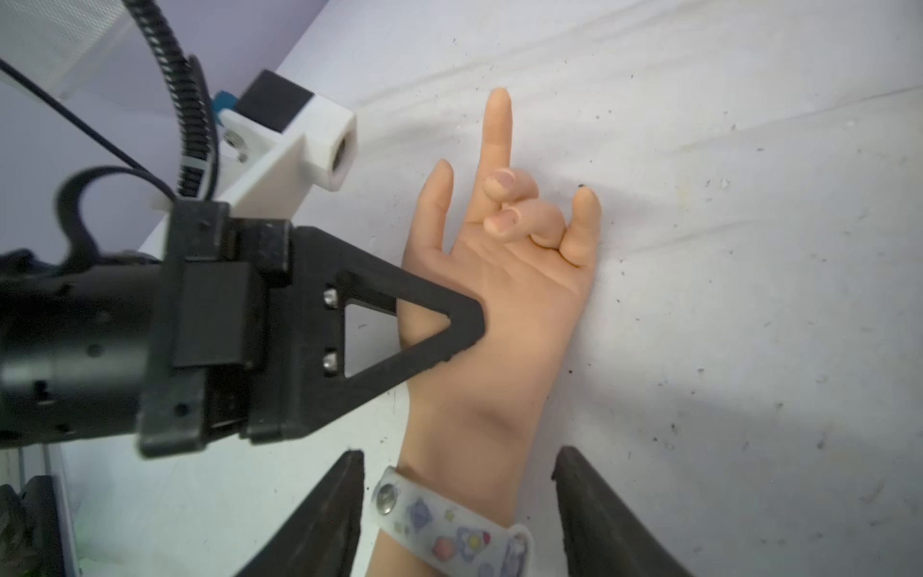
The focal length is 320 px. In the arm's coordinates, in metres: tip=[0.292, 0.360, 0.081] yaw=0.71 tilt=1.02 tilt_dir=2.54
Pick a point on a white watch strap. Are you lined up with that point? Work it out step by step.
White watch strap: pixel (450, 532)
Where the gripper would land if it went straight down: (483, 469)
Error right in the image ≈ -0.010 m
Error up in the image ≈ -0.016 m
Image right, in the arm's axes = (cos(yaw), sin(yaw)) = (cos(0.71), sin(0.71)) = (0.758, 0.652)
Image up, in the arm's axes = (-sin(yaw), cos(yaw)) = (-0.652, 0.758)
Move = error right * image right + error up * image up = -0.010 * (0.758, 0.652) + (-0.016) * (-0.652, 0.758) = (0.003, -0.019) m
Goal = tip + move = (0.292, 0.360) + (0.003, -0.019) = (0.295, 0.341) m
Distance to move = sqrt(0.003^2 + (-0.019)^2) = 0.019 m
Lined up (within 0.02 m)? 0.019 < 0.02, so yes
